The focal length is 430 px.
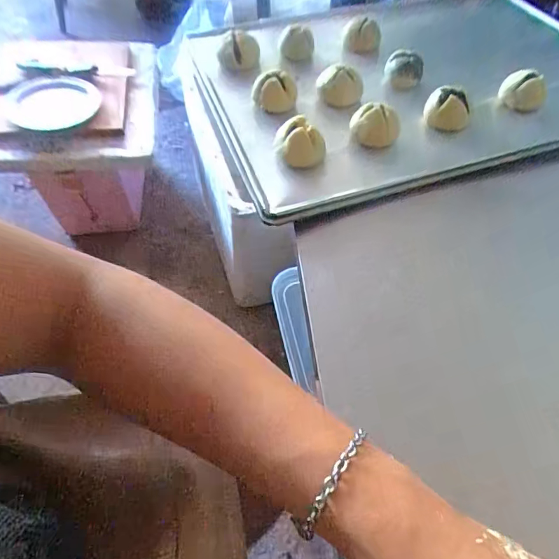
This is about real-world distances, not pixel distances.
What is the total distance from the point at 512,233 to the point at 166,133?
1714 millimetres

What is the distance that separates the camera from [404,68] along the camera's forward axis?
19.42 inches

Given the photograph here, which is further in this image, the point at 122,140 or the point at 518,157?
the point at 122,140

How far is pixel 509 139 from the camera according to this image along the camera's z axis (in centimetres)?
46.2

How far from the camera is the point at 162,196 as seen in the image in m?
1.305

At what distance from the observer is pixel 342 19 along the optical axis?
537 millimetres

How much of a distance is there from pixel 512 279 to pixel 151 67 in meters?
1.404

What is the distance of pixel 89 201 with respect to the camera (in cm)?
122.8

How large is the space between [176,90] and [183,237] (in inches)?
19.90

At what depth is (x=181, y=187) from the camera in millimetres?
1644

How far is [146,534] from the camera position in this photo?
1.239 ft

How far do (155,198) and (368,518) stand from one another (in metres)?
1.242

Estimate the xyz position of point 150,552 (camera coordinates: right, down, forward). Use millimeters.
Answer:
(-112, 235, 371)

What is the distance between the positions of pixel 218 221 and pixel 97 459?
0.954m

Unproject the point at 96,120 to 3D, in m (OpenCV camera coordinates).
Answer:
(-0.451, -0.390, 1.057)

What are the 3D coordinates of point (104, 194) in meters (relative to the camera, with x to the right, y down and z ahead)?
(-0.495, -0.240, 1.212)

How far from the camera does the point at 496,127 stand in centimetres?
46.0

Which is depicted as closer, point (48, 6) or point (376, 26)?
point (376, 26)

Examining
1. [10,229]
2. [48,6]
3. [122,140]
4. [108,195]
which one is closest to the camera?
[10,229]

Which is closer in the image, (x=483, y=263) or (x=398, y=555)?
(x=398, y=555)

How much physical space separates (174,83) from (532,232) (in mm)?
1323

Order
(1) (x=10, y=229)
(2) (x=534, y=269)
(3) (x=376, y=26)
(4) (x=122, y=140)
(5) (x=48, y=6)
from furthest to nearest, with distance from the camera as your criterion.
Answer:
(5) (x=48, y=6), (4) (x=122, y=140), (3) (x=376, y=26), (2) (x=534, y=269), (1) (x=10, y=229)

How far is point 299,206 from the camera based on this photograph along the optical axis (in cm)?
35.5
